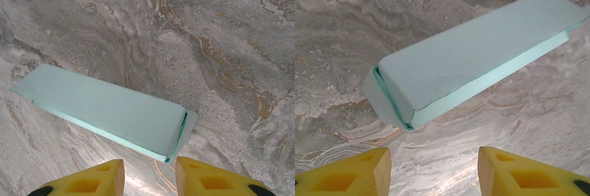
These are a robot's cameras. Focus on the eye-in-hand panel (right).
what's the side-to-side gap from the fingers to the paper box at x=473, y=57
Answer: 2.2 cm right.
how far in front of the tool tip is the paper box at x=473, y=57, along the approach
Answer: 4.7 cm.
